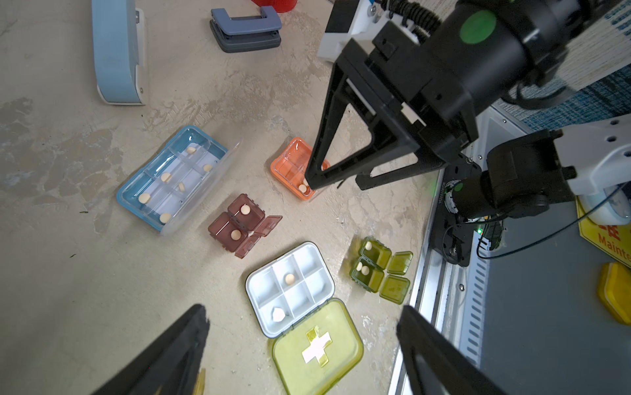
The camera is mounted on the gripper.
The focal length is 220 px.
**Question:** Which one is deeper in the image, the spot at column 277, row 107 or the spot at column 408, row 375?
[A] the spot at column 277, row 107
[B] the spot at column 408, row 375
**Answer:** [A]

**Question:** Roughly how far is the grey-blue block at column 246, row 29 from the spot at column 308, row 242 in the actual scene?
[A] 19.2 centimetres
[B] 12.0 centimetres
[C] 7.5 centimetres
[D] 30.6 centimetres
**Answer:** [D]

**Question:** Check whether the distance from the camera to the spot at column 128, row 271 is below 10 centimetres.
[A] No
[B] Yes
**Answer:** [A]

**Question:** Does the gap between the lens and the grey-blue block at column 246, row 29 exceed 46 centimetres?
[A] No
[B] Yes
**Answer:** [A]

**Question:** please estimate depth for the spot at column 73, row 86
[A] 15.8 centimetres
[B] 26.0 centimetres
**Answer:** [B]

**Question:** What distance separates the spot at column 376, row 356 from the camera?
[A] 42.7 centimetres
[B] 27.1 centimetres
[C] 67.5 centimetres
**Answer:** [B]

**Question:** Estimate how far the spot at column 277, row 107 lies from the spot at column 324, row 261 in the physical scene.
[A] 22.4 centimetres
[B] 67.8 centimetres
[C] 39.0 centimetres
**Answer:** [A]

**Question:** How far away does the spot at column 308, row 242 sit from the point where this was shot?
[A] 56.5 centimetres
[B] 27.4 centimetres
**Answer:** [B]

